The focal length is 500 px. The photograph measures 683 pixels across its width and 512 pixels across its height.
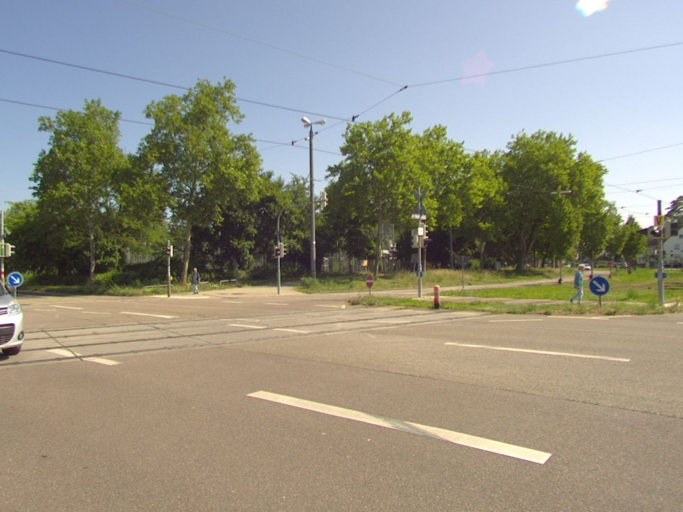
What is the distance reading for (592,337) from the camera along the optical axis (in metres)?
10.5

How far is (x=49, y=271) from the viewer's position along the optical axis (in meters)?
48.0

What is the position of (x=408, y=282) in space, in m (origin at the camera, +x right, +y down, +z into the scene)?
(5.26, 2.12, 41.18)

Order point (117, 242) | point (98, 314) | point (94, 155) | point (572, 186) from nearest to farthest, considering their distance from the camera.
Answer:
point (98, 314) < point (94, 155) < point (117, 242) < point (572, 186)

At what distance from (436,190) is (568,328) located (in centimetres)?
3610

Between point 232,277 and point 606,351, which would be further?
point 232,277

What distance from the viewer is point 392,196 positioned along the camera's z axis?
123 feet

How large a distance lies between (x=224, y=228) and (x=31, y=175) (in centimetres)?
1587

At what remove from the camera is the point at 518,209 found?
191 feet

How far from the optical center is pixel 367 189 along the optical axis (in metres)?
38.1

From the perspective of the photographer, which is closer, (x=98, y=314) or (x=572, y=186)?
(x=98, y=314)

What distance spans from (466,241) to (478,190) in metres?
22.0

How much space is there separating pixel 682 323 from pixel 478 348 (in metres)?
7.40

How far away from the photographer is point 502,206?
184 ft

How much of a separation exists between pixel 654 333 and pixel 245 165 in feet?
97.1

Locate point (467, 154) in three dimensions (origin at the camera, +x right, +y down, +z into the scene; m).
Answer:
(11.57, -9.16, 48.47)

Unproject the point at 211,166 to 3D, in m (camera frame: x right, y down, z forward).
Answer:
(-9.21, -6.17, 34.62)

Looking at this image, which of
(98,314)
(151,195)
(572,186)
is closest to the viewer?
(98,314)

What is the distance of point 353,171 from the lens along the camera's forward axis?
40946 millimetres

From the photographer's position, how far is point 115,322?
1376 cm

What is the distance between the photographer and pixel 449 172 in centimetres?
4539

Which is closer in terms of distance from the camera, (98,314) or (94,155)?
(98,314)

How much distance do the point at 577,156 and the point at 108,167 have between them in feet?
155
